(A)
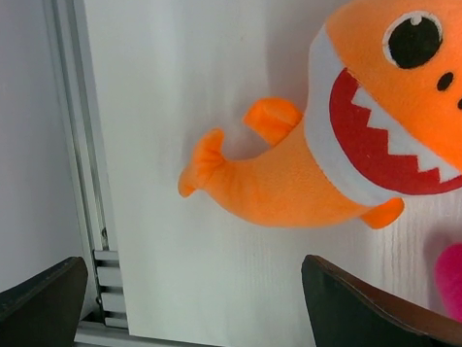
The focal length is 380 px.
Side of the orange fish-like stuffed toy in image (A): right.
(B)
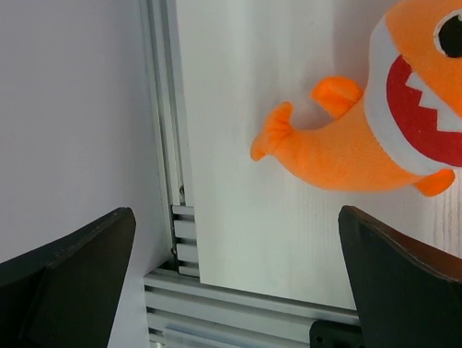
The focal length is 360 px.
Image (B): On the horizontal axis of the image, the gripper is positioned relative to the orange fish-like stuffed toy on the left.
